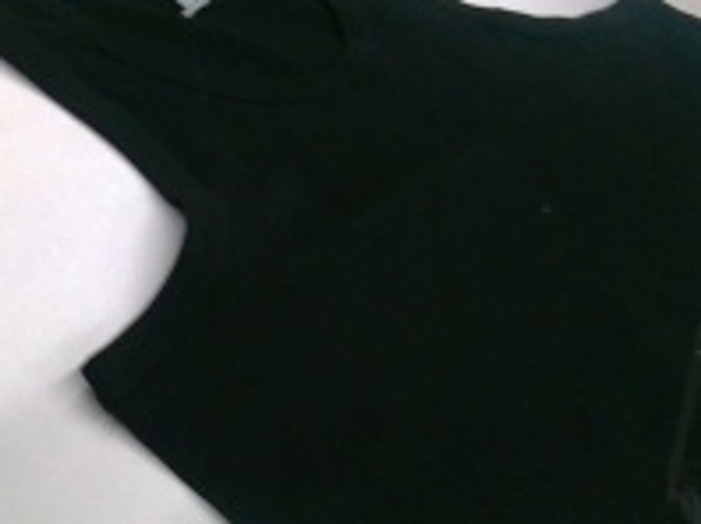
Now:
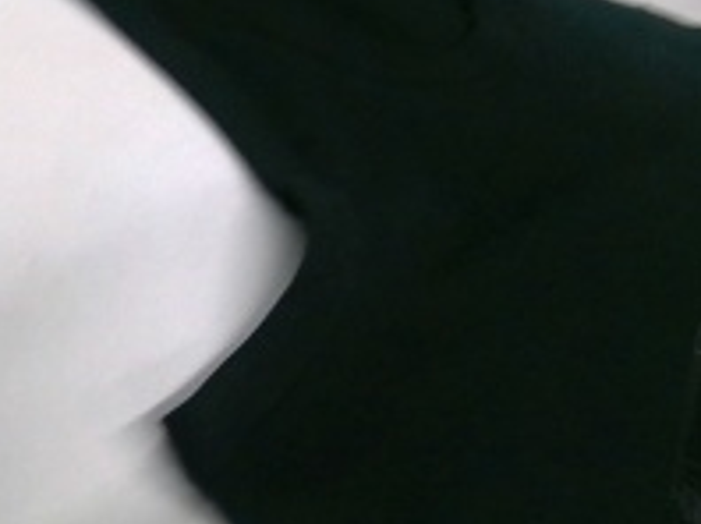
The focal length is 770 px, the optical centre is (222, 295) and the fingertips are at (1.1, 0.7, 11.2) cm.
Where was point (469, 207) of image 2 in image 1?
[328, 192]
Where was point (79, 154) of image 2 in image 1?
[19, 192]
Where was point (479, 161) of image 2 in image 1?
[340, 155]
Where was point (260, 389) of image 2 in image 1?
[156, 341]
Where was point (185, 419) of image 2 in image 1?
[98, 368]
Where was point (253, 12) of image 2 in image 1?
[156, 64]
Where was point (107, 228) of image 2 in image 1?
[43, 242]
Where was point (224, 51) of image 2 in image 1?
[132, 98]
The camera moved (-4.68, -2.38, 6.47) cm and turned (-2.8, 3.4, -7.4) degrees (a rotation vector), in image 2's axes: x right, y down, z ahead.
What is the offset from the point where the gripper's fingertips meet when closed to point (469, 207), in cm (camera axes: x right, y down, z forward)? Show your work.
In image 1: (328, 192)
Lens distortion: small
Without the rotation = (328, 192) rotated by (2.8, -3.4, 7.4) degrees = (297, 166)
Parallax in x = 297 - 469 = -172 px
Pixels from centre = 297 - 222 = 75 px
Depth = (focal length * move right - pixels from centre * move ahead) / parallax = (770 * (-4.68) - 75 * 6.47) / (-172) = (-3603.6 - 485.25) / (-172) = -4088.85 / (-172) = 23.8 cm
Right of the camera = (x - centre x) * depth / focal length = (469 - 222) * 23.8 / 770 = 7.6 cm
Down from the camera = (y - centre y) * depth / focal length = (207 - 295) * 23.8 / 770 = -2.7 cm
From the fingertips = (right, down, depth) - fingertips = (7.6, -2.7, 23.8) - (1.1, 0.7, 11.2) = (6.5, -3.4, 12.6) cm
Between the fingers? no
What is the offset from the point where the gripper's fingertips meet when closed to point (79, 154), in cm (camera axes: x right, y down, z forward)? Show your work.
In image 1: (19, 192)
Lens distortion: small
Without the rotation = (19, 192) rotated by (2.8, -3.4, 7.4) degrees = (-15, 122)
Parallax in x = -15 - 79 = -94 px
Pixels from centre = -15 - 222 = -237 px
Depth = (focal length * move right - pixels from centre * move ahead) / parallax = (770 * (-4.68) - (-237) * 6.47) / (-94) = (-3603.6 - (-1533.39)) / (-94) = -2070.21 / (-94) = 22.0 cm
Right of the camera = (x - centre x) * depth / focal length = (79 - 222) * 22.0 / 770 = -4.1 cm
Down from the camera = (y - centre y) * depth / focal length = (154 - 295) * 22.0 / 770 = -4.0 cm
From the fingertips = (right, down, depth) - fingertips = (-4.1, -4.0, 22.0) - (1.1, 0.7, 11.2) = (-5.2, -4.7, 10.8) cm
Between the fingers? no
